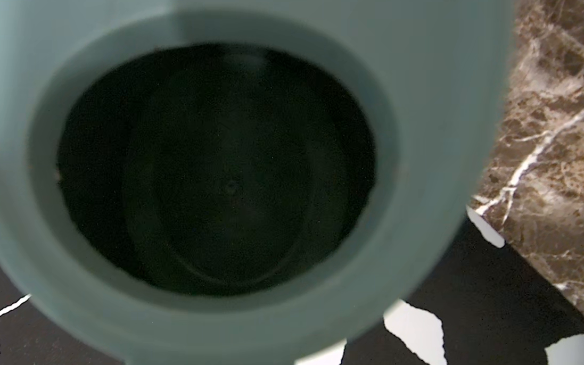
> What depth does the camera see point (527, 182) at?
34.0 cm.
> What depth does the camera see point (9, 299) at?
33.9 cm.
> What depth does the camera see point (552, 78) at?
28.2 cm.
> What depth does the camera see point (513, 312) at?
42.2 cm.
